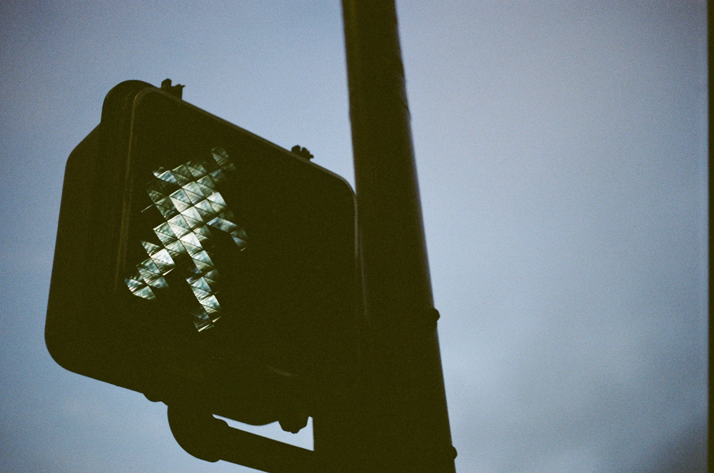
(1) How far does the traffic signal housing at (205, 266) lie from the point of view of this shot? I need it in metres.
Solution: It's roughly 1.23 metres from the lens.
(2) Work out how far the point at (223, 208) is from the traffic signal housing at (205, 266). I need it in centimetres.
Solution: 11 centimetres
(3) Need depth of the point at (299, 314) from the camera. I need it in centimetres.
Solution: It's roughly 137 centimetres from the lens.
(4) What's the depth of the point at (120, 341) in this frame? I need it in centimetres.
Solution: That's 108 centimetres.
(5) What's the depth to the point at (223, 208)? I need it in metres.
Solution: I'd estimate 1.29 metres.
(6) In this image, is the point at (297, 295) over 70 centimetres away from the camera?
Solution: yes
